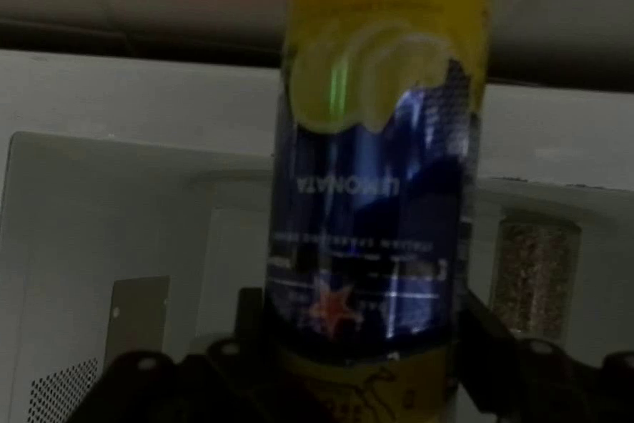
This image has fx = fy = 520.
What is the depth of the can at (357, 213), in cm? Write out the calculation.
Actual size ~ 5.0 cm
Opposite edges: (272, 207), (470, 222)
Apparent size = sqrt((470 - 272)**2 + (222 - 207)**2) = 199 px
Depth = focal length * actual size / apparent size = 520 * 5.0 / 199 = 13.1 cm
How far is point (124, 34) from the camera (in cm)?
24.6
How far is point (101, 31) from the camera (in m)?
0.246
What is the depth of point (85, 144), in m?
0.243
